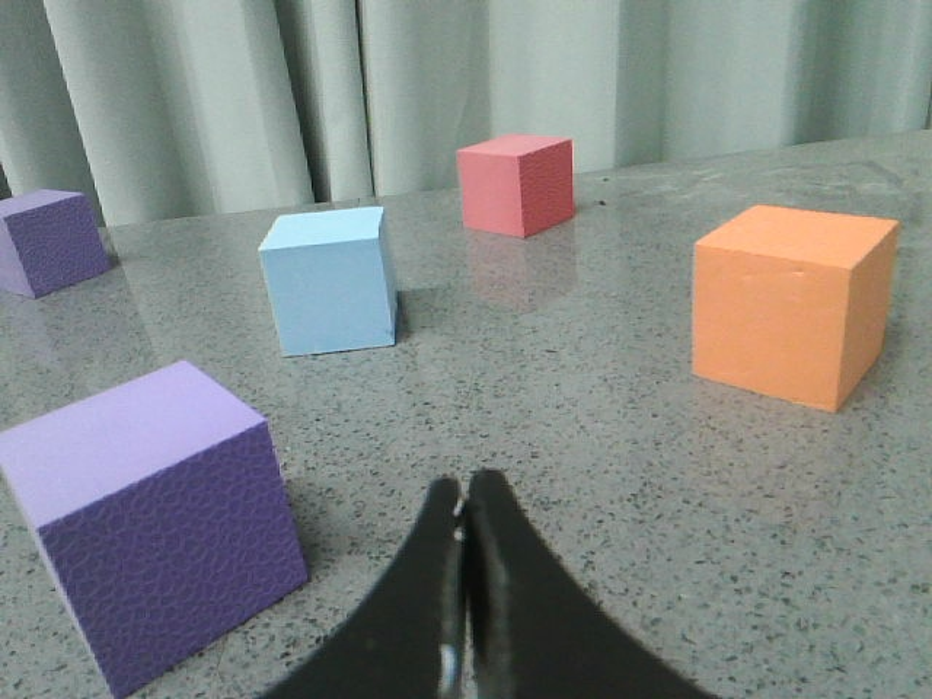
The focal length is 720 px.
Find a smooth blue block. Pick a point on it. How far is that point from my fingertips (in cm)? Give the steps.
Where the fingertips would meet: pixel (479, 529), depth ≈ 11.7 cm
Smooth blue block: pixel (331, 278), depth ≈ 36.3 cm
Ahead = object depth - fingertip depth = 36.3 - 11.7 = 24.6 cm
Right of the fingertips ≈ -6.9 cm
Down from the fingertips ≈ -5.9 cm
Distance = √(ahead² + right² + down²) = √(24.6² + (-6.9)² + (-5.9)²) = 26.2 cm
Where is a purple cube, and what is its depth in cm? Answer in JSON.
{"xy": [153, 513], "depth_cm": 18.9}
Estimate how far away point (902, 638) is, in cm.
18.8
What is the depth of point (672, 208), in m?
0.55
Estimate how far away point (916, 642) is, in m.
0.19
